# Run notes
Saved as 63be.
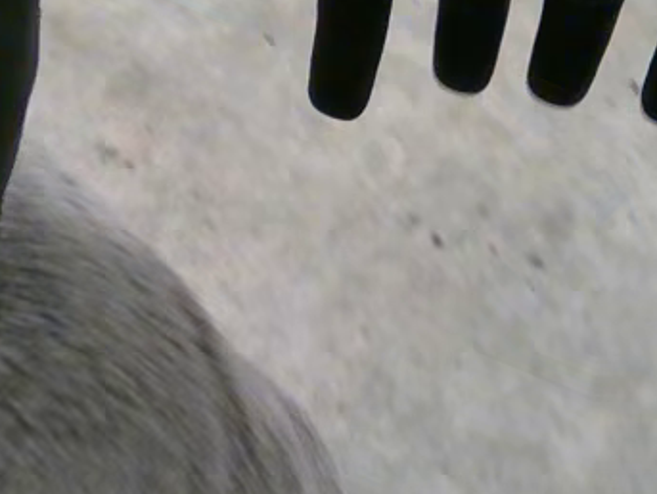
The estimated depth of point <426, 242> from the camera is 559 millimeters.
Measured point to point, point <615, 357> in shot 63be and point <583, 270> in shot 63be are 68 millimeters apart.
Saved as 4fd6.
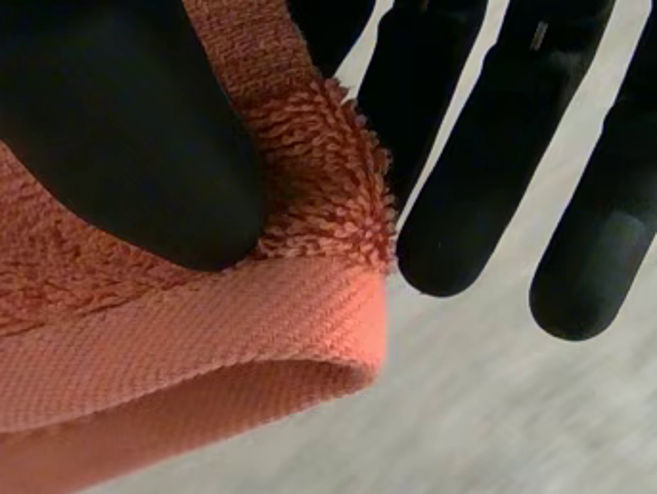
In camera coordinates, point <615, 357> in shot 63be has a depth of 548 millimeters.
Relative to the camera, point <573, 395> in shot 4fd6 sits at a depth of 626 millimeters.
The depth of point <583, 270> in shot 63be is 551 millimeters.
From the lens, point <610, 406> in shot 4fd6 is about 637 millimeters away.
